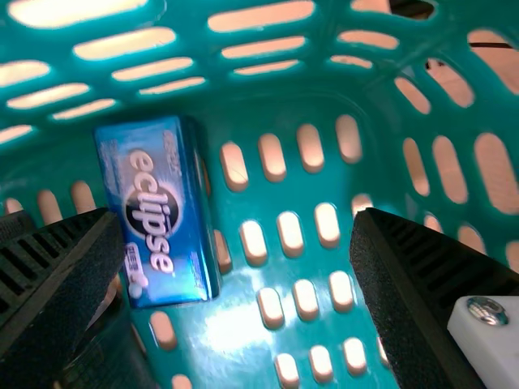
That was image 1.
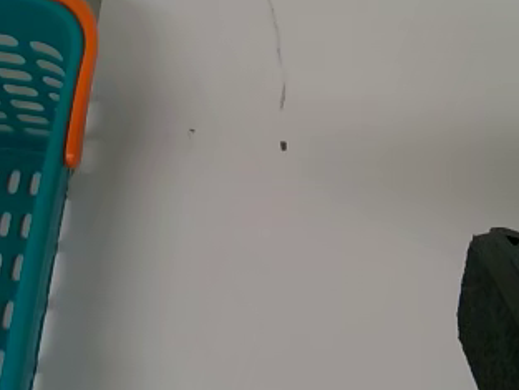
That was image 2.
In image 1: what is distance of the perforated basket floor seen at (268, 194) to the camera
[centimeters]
15.0cm
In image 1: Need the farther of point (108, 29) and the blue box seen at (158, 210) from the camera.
The blue box seen at (158, 210)
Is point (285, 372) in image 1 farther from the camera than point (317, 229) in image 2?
Nope
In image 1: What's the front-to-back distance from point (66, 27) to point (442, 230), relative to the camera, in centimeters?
5.6cm
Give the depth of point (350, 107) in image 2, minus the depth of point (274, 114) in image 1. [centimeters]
27.7cm
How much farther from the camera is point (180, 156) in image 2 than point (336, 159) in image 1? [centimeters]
25.6cm
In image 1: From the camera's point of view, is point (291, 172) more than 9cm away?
Yep
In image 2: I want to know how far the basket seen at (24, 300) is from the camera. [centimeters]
32.3cm
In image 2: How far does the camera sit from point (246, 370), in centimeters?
35.8cm
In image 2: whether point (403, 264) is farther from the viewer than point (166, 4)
Nope
